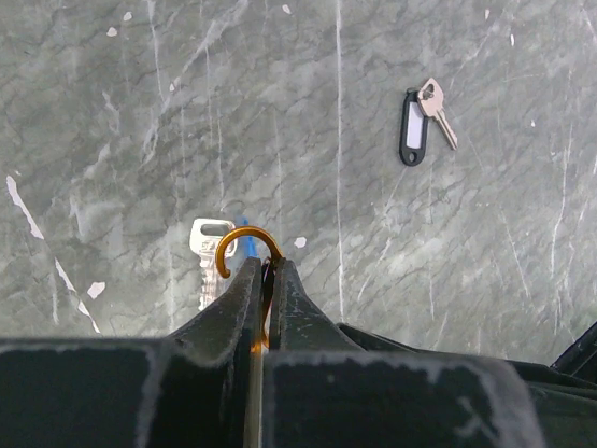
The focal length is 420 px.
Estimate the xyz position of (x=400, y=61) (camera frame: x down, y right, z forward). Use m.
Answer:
(-0.104, 0.066, 0.269)

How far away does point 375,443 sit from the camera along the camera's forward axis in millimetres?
36

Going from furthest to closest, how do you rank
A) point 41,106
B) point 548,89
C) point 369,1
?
point 548,89 > point 369,1 > point 41,106

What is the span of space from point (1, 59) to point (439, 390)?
212 mm

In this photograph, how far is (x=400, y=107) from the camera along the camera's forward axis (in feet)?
0.896

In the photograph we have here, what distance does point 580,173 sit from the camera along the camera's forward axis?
372mm

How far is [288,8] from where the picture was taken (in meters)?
0.230

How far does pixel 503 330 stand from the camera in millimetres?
347

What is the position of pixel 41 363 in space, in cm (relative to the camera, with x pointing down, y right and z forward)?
(1.3, -2.3, 3.8)

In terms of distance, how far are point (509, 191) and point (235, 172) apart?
0.225 meters

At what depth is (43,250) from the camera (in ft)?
0.621

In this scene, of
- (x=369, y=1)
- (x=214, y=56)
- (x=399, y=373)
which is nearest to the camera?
(x=399, y=373)

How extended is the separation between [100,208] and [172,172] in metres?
0.038

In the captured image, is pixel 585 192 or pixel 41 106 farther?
pixel 585 192

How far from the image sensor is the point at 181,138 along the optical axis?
21.2cm

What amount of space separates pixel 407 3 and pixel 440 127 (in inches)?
3.27

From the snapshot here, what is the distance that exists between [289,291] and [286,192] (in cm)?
13.3

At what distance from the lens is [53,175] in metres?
0.188

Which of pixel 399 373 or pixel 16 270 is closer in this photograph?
pixel 399 373

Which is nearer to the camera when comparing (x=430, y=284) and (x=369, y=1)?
(x=369, y=1)

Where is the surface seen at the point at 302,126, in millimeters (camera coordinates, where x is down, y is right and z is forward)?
(-56, 2, 242)

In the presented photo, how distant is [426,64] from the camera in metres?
0.279

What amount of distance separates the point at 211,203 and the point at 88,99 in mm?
76
